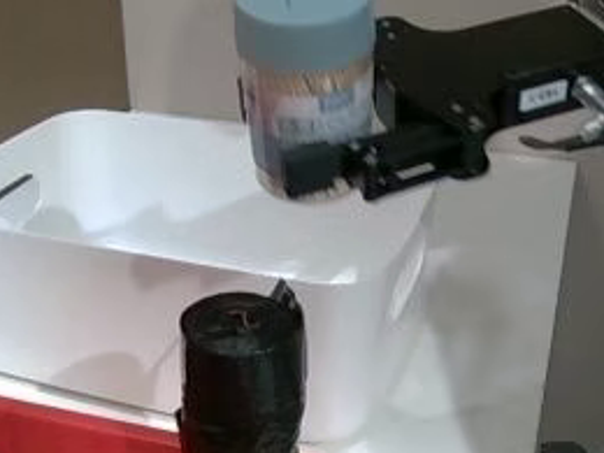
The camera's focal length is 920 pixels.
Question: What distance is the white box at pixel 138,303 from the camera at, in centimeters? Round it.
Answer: 51 cm

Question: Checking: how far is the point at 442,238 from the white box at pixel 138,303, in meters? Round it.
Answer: 0.33 m

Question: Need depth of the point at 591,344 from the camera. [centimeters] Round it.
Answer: 102 cm

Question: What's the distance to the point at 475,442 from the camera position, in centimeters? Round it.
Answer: 54 cm

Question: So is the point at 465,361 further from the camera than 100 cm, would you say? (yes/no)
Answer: no

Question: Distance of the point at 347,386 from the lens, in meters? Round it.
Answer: 0.51 m

